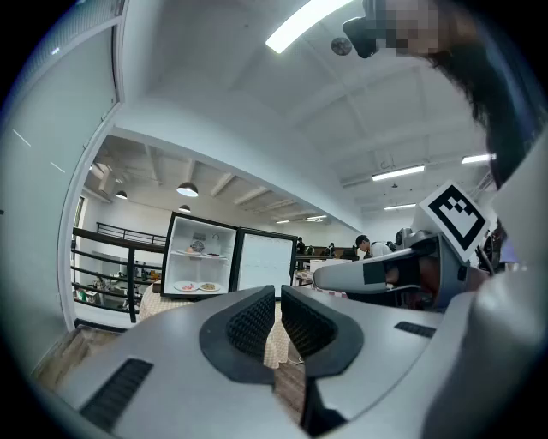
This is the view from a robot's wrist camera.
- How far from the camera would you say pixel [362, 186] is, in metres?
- 3.91 metres
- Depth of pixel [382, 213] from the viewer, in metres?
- 4.70 metres
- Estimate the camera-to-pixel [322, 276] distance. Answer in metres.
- 0.13 metres
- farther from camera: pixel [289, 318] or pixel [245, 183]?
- Pixel [245, 183]
